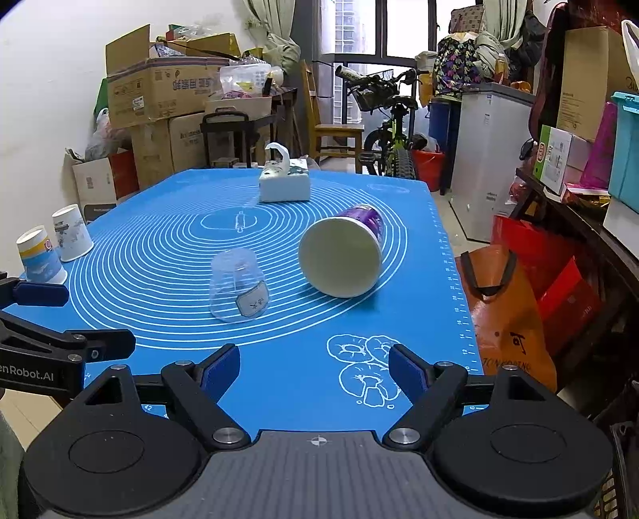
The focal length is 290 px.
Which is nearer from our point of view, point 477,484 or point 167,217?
point 477,484

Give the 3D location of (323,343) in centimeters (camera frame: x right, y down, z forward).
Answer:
(0.5, 5.2, 24.8)

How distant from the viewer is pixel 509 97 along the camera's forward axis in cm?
94.2

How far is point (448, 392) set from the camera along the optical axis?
74 mm

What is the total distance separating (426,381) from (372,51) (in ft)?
10.820

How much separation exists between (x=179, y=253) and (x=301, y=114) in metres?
1.914

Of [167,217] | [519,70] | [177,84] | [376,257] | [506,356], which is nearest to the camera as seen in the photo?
[376,257]

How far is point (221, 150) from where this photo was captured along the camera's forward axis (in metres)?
1.149

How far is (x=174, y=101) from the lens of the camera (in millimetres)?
806

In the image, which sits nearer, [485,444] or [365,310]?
[485,444]

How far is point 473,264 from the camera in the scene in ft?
2.272

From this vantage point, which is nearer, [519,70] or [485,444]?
[485,444]

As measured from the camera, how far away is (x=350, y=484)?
0.144 ft

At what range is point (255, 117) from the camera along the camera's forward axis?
93.1 centimetres

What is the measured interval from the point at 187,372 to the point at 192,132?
1112 mm

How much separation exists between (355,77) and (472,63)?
894 mm

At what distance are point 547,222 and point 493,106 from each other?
57.4 cm

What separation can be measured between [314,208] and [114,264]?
1.088 feet

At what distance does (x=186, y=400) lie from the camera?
0.225ft

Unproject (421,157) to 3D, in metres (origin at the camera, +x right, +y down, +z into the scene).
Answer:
(0.729, -0.874, 1.894)

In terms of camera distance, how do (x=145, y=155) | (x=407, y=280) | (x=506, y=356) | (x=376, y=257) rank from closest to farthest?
(x=376, y=257) → (x=407, y=280) → (x=506, y=356) → (x=145, y=155)

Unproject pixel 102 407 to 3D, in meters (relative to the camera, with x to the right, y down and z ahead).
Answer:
(-0.054, 0.031, 0.055)

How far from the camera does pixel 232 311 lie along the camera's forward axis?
0.919 feet
